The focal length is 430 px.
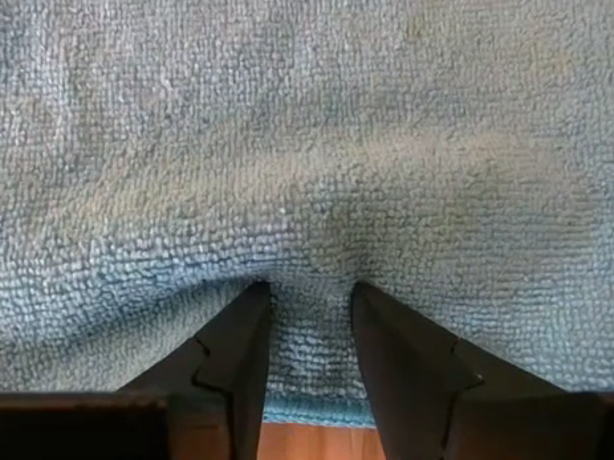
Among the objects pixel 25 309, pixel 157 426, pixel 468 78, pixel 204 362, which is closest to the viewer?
pixel 157 426

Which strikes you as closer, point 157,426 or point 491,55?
point 157,426

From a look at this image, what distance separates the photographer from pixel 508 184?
117 mm

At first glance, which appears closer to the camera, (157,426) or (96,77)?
(157,426)

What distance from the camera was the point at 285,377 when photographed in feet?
0.34

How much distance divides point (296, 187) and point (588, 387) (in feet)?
0.29

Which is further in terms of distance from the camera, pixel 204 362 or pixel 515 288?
pixel 515 288

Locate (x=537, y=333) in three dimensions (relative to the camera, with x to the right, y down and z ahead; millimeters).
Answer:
(59, 26, 113)

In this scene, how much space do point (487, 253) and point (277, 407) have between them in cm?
6.6

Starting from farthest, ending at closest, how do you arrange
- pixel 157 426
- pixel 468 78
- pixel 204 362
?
pixel 468 78 → pixel 204 362 → pixel 157 426

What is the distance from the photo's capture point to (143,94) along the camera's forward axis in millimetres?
111

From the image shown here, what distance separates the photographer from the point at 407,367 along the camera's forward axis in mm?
74

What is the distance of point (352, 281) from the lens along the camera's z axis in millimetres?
108

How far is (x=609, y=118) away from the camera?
0.12 m

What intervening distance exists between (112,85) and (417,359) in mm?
100

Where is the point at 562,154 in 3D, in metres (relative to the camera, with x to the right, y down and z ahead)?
(0.070, -0.021, 0.122)

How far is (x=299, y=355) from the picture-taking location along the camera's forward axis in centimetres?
10.5

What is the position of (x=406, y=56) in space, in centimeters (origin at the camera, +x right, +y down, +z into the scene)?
(2.7, -4.8, 12.0)

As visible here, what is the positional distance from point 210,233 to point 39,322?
0.152 feet

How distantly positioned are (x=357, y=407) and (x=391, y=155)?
0.210 ft

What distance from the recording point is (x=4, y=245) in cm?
9.9

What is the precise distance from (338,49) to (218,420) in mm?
101

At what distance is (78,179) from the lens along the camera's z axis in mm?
105
